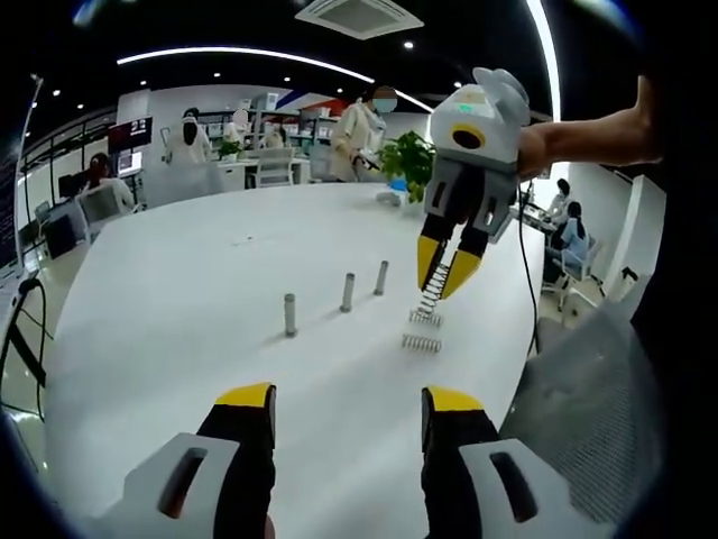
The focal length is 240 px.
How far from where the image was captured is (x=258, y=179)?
8.737 ft

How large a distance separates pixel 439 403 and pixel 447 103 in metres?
0.190

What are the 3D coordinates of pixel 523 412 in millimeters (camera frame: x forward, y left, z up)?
(218, -228, -179)

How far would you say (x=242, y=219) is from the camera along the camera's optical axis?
25.27 inches

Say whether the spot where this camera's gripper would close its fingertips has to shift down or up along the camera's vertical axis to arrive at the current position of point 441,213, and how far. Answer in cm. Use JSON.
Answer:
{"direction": "up", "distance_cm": 11.7}

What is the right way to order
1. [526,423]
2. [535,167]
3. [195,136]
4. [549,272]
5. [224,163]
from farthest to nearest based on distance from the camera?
[224,163] > [549,272] > [195,136] > [526,423] > [535,167]

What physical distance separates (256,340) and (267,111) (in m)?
5.705

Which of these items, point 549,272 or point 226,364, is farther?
point 549,272

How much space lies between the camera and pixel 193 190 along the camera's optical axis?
0.951 m

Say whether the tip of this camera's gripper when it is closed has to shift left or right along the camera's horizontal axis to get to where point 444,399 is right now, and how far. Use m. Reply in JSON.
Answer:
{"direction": "right", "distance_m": 0.037}

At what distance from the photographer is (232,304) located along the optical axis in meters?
0.320

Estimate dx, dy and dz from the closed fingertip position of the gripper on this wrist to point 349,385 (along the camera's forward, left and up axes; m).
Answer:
(0.122, 0.007, -0.056)

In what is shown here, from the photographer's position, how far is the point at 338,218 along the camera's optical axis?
73.5cm

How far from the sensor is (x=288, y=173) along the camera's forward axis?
2.847 meters

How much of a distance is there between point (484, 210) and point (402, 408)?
207 millimetres

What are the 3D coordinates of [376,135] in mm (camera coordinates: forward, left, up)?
(1481, -172, 1034)

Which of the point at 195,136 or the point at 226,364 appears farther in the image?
the point at 195,136

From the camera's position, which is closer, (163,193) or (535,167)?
(535,167)

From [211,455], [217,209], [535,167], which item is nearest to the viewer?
[211,455]

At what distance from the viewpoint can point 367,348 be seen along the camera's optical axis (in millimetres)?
288

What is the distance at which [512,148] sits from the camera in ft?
0.434

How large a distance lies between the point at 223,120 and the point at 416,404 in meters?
5.816

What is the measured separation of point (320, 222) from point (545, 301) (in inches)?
113.79

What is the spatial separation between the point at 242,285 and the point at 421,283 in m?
0.288

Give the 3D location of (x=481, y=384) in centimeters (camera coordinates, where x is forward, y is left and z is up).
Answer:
(24.7, -16.4, -13.4)

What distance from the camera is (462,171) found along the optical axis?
185mm

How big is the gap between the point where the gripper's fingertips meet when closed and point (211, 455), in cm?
8.3
